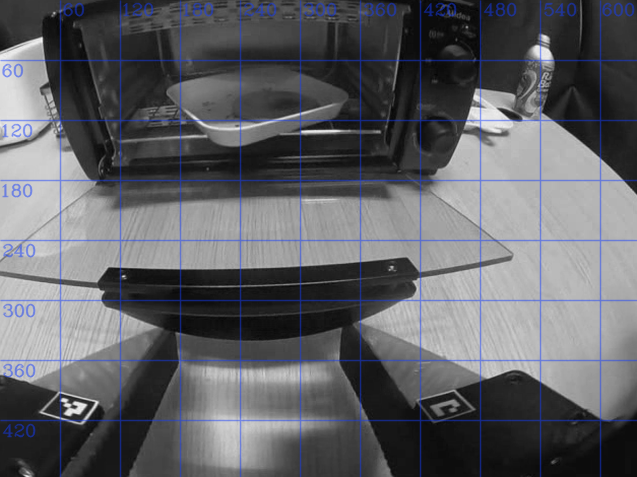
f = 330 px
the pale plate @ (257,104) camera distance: 0.25 m
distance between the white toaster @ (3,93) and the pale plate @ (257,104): 0.34 m
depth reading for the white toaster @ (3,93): 0.21 m
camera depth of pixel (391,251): 0.22 m
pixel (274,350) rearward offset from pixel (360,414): 0.02 m
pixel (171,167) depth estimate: 0.22 m
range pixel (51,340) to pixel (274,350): 0.14 m
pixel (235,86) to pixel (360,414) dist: 0.31 m
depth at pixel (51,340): 0.14 m
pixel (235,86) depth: 0.27 m
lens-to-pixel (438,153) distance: 0.24 m
